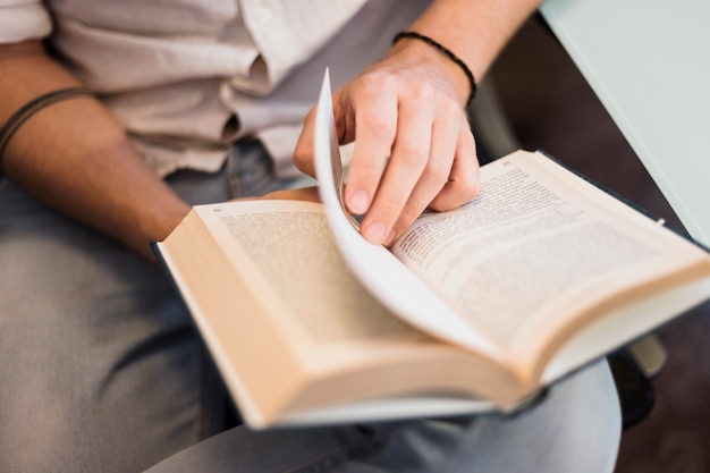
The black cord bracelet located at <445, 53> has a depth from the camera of sixty-two centimetres.
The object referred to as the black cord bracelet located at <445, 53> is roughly six centimetres long.
